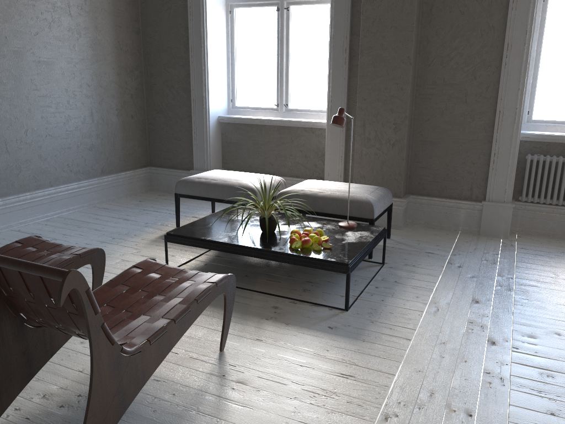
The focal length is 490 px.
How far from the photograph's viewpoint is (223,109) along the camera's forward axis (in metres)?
5.50

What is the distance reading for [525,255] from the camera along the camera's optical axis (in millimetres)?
3853

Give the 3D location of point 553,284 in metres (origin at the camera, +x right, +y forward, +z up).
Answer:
(1.69, 3.30, -0.49)

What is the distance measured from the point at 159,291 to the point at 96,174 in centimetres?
324

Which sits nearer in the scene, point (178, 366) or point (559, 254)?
point (178, 366)

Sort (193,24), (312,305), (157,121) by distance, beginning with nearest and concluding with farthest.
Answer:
(312,305) < (193,24) < (157,121)

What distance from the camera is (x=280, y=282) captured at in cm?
324

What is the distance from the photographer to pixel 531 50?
3917mm

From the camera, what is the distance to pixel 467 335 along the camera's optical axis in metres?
2.60

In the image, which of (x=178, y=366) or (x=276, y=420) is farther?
(x=178, y=366)

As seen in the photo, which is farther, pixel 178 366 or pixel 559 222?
pixel 559 222

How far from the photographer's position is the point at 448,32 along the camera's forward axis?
4.13 metres

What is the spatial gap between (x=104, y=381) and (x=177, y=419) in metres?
0.38

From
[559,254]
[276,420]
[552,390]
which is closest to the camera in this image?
[276,420]

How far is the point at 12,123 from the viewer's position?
13.6ft

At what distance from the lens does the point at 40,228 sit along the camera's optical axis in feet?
14.0

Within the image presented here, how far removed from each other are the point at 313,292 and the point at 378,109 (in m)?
1.97

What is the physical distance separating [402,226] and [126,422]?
3119 millimetres

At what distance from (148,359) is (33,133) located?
10.8 ft

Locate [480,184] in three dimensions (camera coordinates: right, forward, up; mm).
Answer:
(1558, 4310, 246)

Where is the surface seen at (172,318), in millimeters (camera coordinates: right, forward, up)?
(-542, 2018, -439)

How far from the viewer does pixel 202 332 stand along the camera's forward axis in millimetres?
2575

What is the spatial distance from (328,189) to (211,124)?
6.68ft
